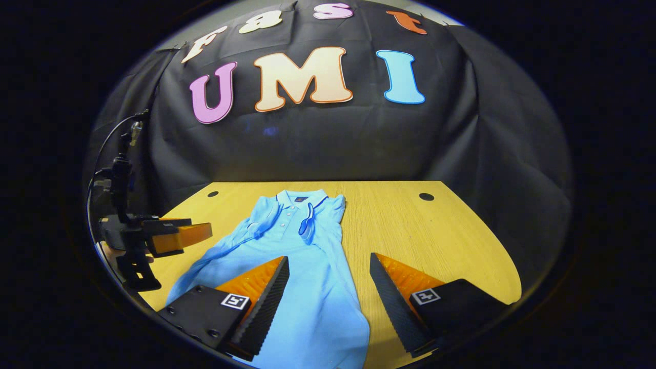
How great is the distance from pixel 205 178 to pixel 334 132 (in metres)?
0.68

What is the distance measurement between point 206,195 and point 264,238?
1.515 feet

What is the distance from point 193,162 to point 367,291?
885 mm

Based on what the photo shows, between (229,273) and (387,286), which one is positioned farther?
(229,273)

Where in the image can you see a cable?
[107, 138]

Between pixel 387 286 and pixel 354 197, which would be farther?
pixel 354 197

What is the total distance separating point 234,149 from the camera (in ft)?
1.91

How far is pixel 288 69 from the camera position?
17.07 inches

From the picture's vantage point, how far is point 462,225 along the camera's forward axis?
1.098 ft

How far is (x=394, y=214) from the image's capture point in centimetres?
42.5

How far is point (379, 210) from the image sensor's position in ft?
1.47

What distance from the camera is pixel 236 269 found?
26.0 cm

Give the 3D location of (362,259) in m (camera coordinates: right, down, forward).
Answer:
(0.067, 0.161, 0.294)

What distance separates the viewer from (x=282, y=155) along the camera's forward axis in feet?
1.98

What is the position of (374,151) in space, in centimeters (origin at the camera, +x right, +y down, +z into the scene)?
(17.6, -15.9, 58.8)

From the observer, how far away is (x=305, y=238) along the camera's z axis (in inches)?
13.11

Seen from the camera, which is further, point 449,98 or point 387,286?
point 449,98

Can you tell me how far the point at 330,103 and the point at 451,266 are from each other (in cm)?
63.9
